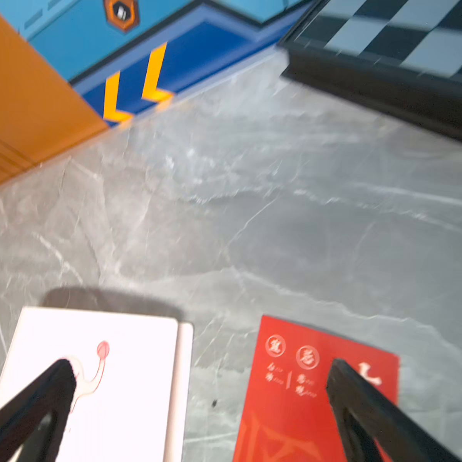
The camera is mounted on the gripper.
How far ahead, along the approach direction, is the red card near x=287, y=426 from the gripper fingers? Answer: 1.7 in
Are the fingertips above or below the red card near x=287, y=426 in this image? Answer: above
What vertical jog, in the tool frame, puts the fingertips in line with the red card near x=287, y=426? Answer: 4.4 in down
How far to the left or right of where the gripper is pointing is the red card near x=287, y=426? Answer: 2.4 in right
